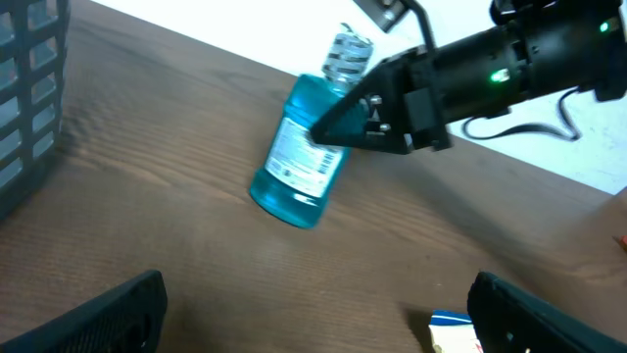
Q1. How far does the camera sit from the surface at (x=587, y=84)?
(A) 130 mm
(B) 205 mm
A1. (B) 205 mm

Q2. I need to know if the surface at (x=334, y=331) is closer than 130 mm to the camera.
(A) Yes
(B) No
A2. (B) No

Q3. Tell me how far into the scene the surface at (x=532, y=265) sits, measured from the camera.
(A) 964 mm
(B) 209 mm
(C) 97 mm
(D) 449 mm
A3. (D) 449 mm

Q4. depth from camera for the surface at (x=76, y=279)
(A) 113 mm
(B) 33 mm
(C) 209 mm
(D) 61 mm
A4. (C) 209 mm

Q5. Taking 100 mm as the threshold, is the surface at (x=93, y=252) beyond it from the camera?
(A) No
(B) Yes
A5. (B) Yes

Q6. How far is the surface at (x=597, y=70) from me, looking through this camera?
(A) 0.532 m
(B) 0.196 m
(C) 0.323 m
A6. (B) 0.196 m

